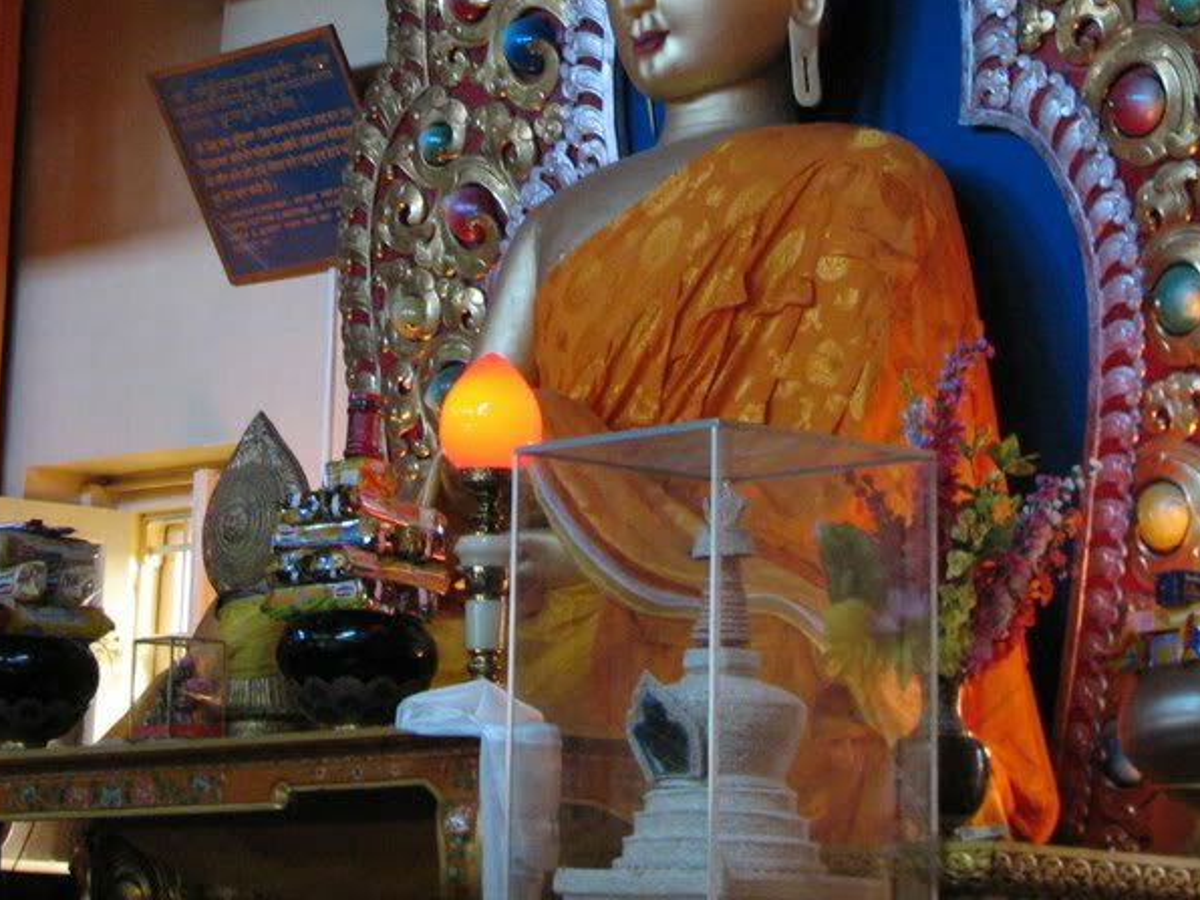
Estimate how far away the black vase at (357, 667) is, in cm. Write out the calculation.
Opposite edges: (276, 662), (437, 662)
Physical span ~ 20.4 cm
Apparent span = 437 - 276 = 161 px
Focal length ~ 3040 px
Depth = focal length * physical span / apparent span = 3040 * 20.4 / 161 = 385.2 cm
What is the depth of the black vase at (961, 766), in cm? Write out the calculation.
Opposite edges: (954, 679), (953, 835)
Physical span ~ 18.4 cm
Apparent span = sqrt((954 - 953)**2 + (835 - 679)**2) = 156 px
Depth = focal length * physical span / apparent span = 3040 * 18.4 / 156 = 358.6 cm
